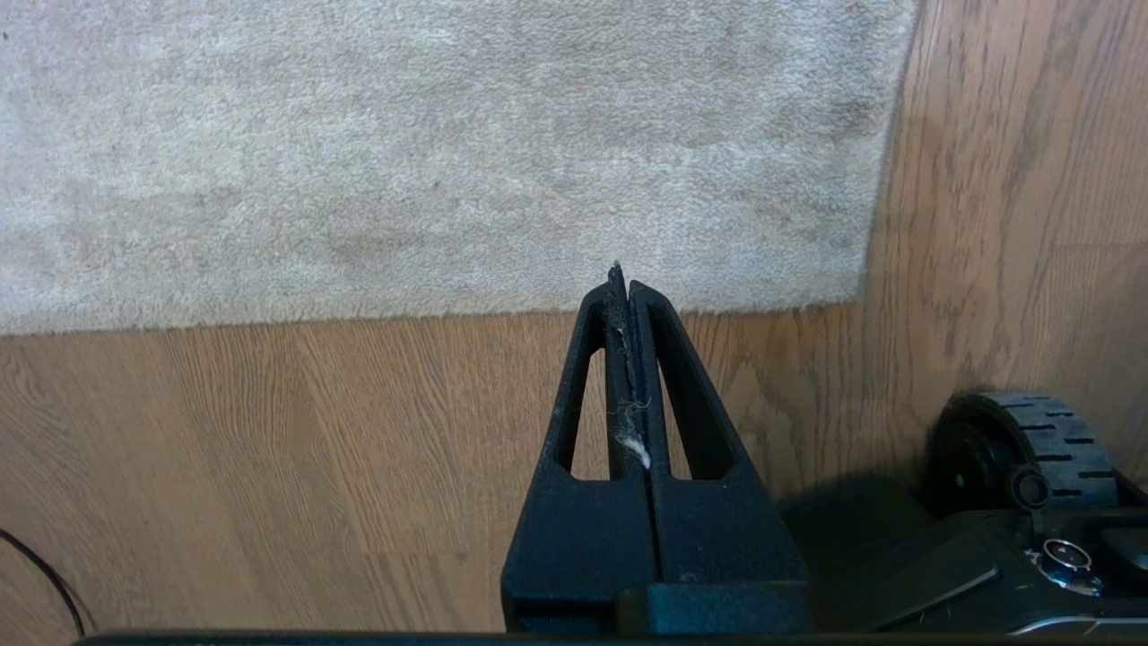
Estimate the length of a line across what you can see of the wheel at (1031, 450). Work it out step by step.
True size ≈ 13.5 cm
Opposite edges: (928, 455), (1101, 447)
Size in pixels = sqrt((1101 - 928)^2 + (455 - 447)^2) = 173 px
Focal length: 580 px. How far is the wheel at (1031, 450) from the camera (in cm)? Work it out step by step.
Depth = focal length * true size / size in pixels = 580 * 13.5 / 173 = 45.3 cm
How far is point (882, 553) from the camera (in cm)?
39.2
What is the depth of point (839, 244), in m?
0.451
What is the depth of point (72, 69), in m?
0.422
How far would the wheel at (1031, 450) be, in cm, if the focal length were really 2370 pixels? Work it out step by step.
Depth = focal length * true size / size in pixels = 2370 * 13.5 / 173 = 184.9 cm
